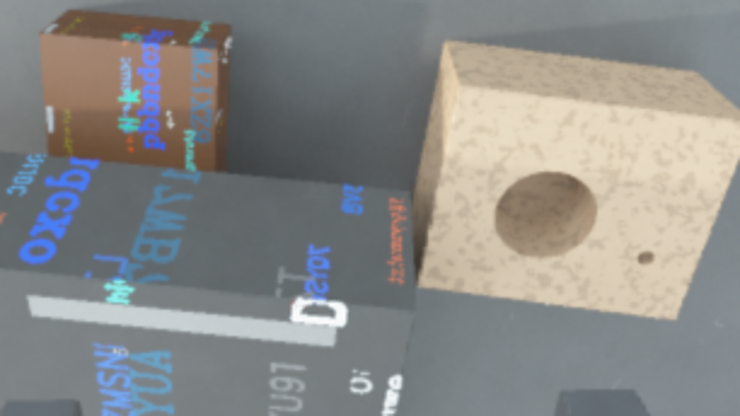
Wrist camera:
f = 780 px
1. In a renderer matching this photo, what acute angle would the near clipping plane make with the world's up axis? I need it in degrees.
60
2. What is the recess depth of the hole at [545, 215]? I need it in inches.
0.8
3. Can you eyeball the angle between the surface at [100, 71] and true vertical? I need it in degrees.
90
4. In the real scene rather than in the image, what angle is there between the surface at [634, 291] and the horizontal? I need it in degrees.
0
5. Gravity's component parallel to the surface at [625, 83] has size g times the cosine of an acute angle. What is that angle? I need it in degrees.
0
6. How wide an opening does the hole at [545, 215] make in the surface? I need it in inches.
0.9
